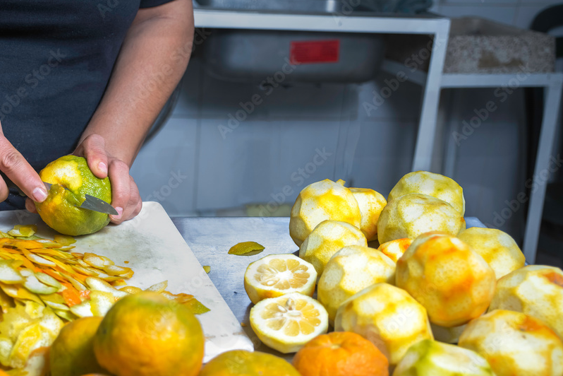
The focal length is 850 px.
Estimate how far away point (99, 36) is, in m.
1.041
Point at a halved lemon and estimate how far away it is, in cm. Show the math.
Pixel: (288, 321)
Edges: (250, 324), (327, 318)
Apparent size = √((327 - 250)² + (324 - 318)²) = 77 px
True size ≈ 6.3 cm
Depth = focal length · true size / apparent size = 850 · 6.3 / 77 = 69.5 cm
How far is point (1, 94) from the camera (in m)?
0.982
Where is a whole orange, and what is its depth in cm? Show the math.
Pixel: (150, 345)
Edges: (104, 318), (200, 370)
Apparent size = √((200 - 104)² + (370 - 318)²) = 109 px
True size ≈ 7.1 cm
Depth = focal length · true size / apparent size = 850 · 7.1 / 109 = 55.4 cm
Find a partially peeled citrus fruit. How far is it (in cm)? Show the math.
Pixel: (73, 196)
Edges: (64, 155), (80, 235)
Apparent size = √((80 - 64)² + (235 - 155)²) = 82 px
True size ≈ 8.1 cm
Depth = focal length · true size / apparent size = 850 · 8.1 / 82 = 84.0 cm
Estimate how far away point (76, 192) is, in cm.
86.1
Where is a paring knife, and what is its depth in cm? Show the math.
Pixel: (91, 202)
Edges: (44, 183), (118, 213)
Apparent size = √((118 - 44)² + (213 - 183)²) = 80 px
True size ≈ 8.1 cm
Depth = focal length · true size / apparent size = 850 · 8.1 / 80 = 86.1 cm
